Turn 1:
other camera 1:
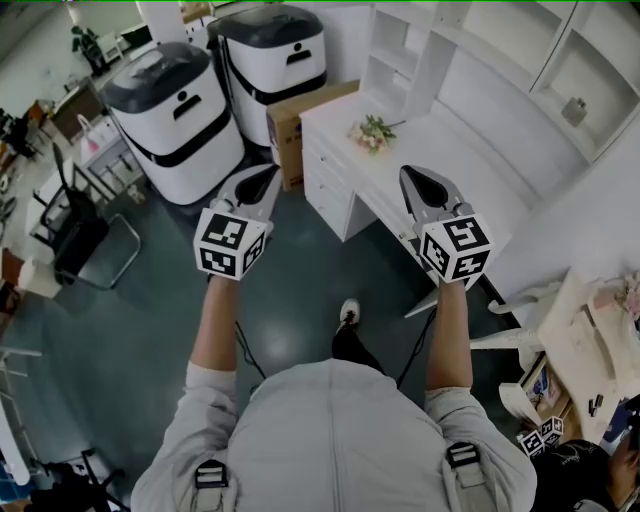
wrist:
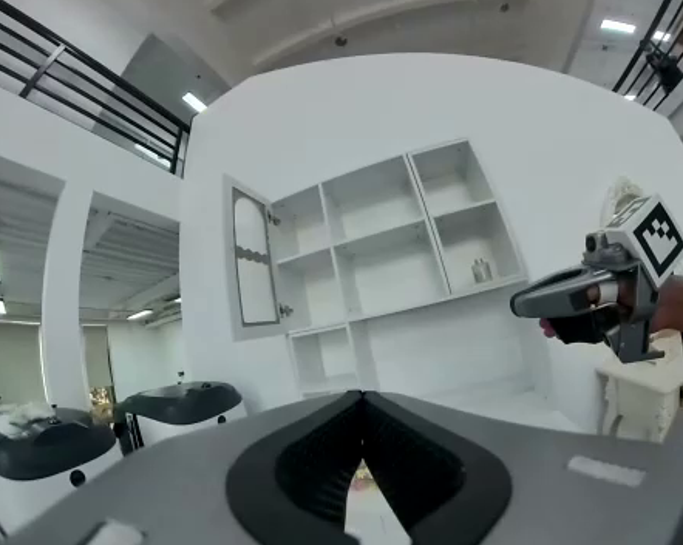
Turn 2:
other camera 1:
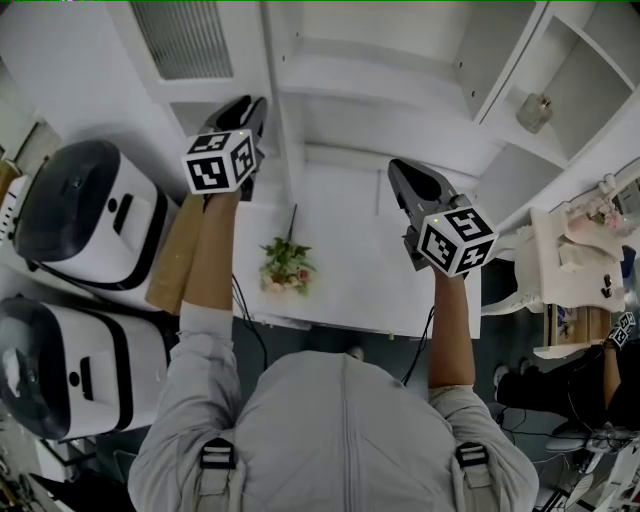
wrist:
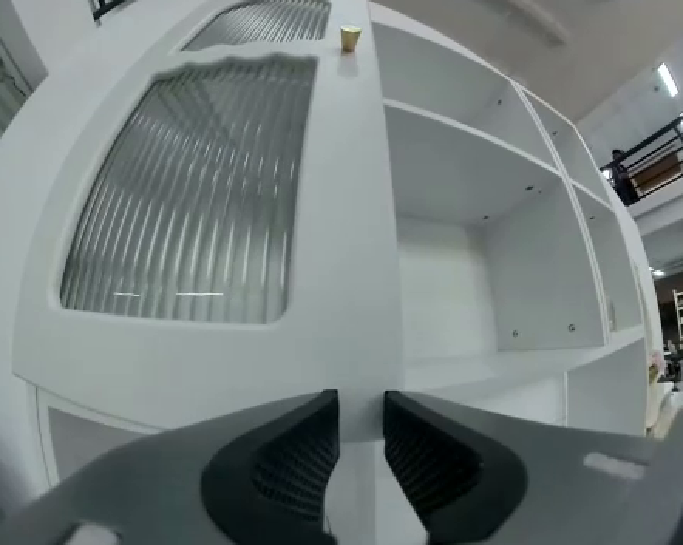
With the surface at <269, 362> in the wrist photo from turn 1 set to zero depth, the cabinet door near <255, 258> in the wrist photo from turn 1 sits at -33 cm.
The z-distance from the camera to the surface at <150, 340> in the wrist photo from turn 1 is 435 cm.
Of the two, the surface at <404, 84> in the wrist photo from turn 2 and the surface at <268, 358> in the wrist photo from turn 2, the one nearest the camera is the surface at <268, 358> in the wrist photo from turn 2.
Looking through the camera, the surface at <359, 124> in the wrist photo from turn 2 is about 14 cm away.
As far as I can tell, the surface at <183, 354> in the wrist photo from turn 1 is 410 cm from the camera.
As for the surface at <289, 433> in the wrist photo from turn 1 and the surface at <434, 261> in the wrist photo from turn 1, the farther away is the surface at <434, 261> in the wrist photo from turn 1.
